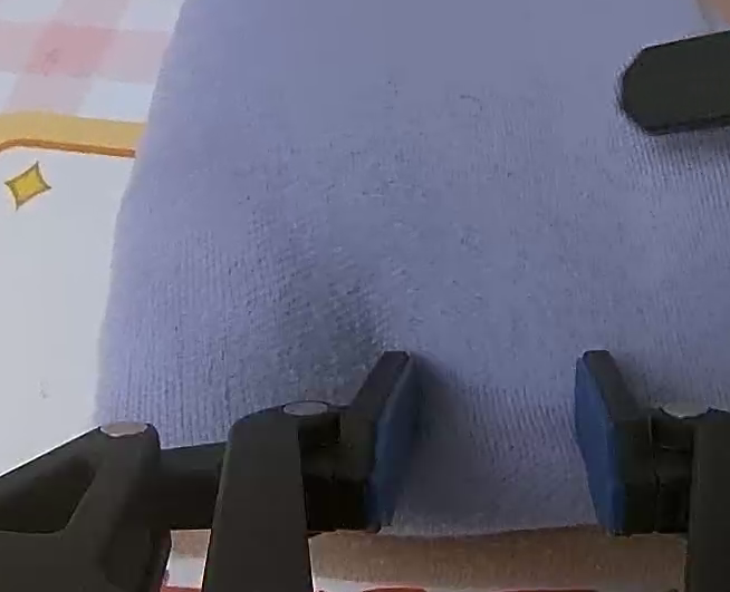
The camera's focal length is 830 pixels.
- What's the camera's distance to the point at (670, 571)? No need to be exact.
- about 17 cm
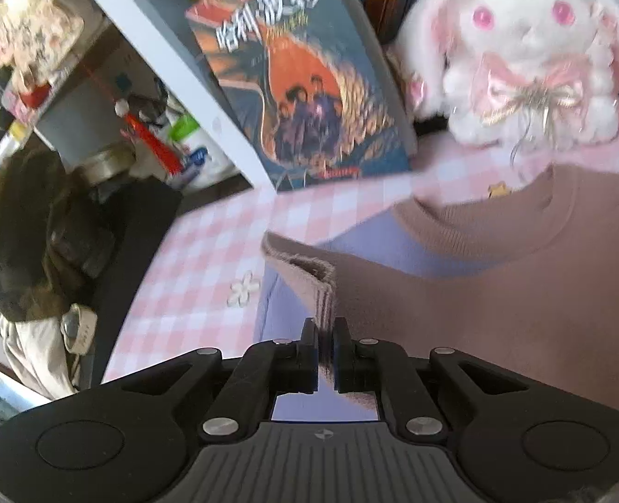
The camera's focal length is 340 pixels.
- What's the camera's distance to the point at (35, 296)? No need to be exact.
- about 39 cm
